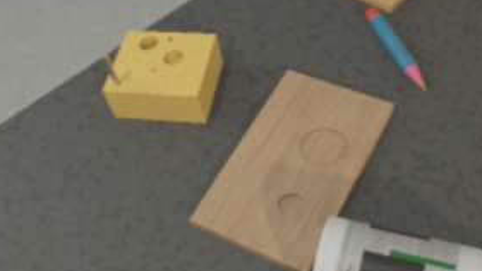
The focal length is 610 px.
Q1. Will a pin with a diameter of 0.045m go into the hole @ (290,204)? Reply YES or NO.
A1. NO

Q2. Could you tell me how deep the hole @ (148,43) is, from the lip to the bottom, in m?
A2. ~0.013m

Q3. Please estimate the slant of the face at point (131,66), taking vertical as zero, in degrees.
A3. ~90 degrees

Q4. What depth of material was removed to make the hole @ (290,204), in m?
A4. ~0.004m

